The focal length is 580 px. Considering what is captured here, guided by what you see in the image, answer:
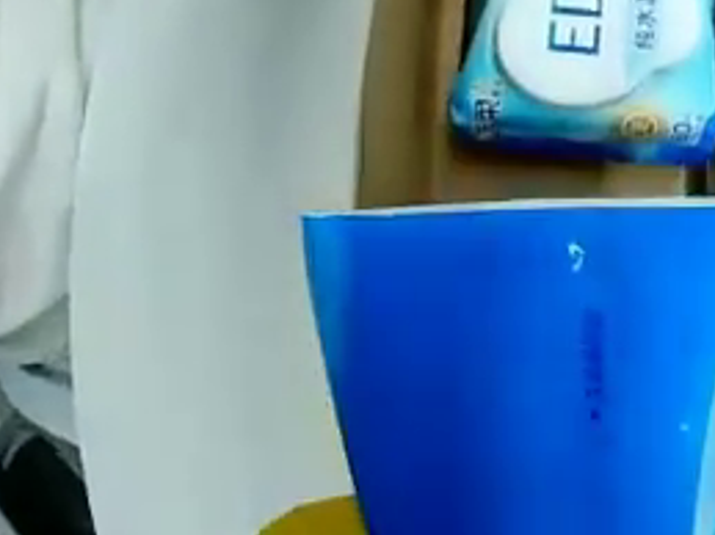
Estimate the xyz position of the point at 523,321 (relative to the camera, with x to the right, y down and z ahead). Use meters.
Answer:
(0.022, 0.007, 0.077)

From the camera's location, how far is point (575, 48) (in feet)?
0.573

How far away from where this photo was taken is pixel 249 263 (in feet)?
0.912

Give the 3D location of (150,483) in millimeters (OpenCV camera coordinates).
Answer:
(-125, 116, 298)

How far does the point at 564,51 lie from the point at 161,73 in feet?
0.731

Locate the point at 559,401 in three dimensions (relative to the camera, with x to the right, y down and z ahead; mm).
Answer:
(26, 18, 74)

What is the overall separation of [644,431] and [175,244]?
0.263 m

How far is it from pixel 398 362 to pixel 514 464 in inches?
0.87

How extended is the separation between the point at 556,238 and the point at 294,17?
0.243 metres

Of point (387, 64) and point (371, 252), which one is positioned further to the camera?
point (387, 64)

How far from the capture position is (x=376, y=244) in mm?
87

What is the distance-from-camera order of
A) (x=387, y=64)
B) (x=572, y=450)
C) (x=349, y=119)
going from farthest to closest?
(x=349, y=119) > (x=387, y=64) > (x=572, y=450)

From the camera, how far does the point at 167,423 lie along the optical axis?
0.961ft

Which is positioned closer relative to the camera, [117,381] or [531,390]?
[531,390]

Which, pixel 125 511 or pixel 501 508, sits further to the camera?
pixel 125 511

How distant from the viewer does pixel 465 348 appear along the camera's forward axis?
0.081 metres

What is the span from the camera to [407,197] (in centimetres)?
21.7

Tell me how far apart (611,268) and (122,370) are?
0.291m

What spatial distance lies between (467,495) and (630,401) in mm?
28

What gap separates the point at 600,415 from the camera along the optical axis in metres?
0.071

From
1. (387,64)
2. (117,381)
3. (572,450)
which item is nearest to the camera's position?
(572,450)

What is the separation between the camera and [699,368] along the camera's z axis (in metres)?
0.064

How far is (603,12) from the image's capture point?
172mm
